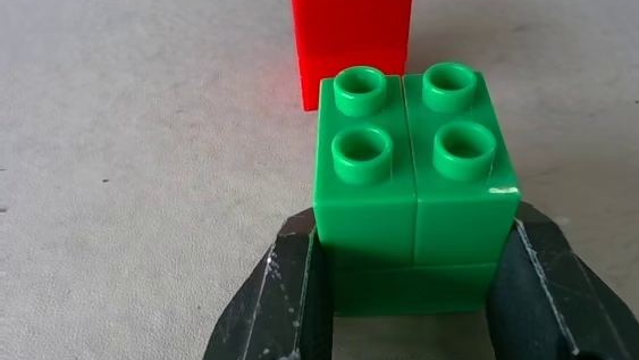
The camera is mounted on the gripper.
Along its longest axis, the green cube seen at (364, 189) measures 4.0 centimeters.
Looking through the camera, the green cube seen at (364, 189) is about 7.3 centimeters away.
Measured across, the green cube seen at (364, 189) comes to 1.7 centimeters.
